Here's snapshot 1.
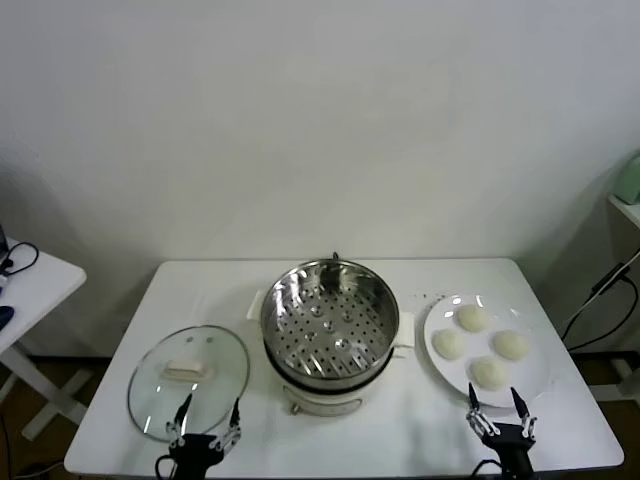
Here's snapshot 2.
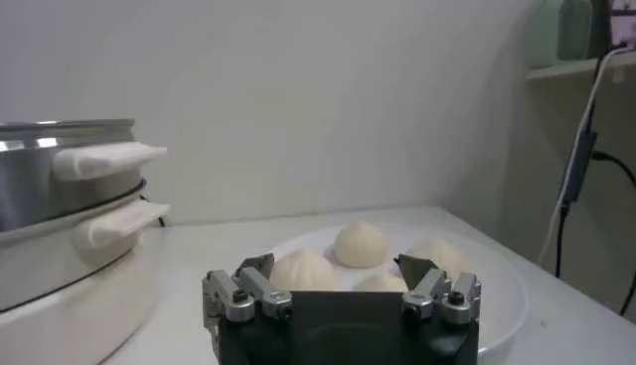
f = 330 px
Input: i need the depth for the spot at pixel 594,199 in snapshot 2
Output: Roughly 0.72m
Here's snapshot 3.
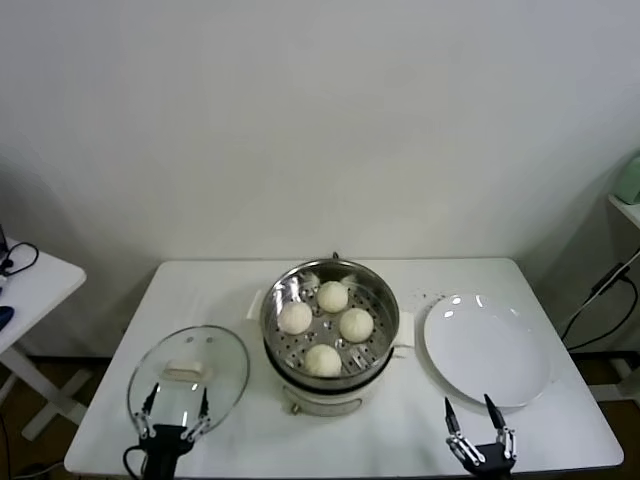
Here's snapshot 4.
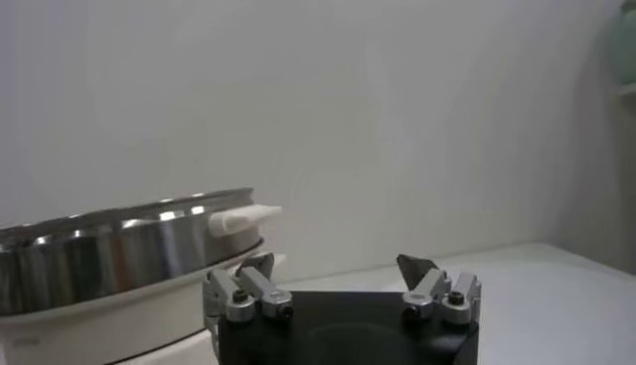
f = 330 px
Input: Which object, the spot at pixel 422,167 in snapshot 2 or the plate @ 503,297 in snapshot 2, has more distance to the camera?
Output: The spot at pixel 422,167 in snapshot 2
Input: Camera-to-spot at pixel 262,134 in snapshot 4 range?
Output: Roughly 0.74m
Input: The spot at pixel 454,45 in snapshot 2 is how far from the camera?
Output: Roughly 0.65m
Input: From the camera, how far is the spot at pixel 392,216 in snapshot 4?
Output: Roughly 0.73m
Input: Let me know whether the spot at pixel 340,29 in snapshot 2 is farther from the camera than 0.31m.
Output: Yes
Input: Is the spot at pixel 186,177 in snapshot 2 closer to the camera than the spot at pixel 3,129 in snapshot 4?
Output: Yes
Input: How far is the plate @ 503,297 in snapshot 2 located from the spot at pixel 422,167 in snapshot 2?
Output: Roughly 0.40m
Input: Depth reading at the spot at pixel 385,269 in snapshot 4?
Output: Roughly 0.73m
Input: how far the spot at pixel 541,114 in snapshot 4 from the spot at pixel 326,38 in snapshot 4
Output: Roughly 0.50m
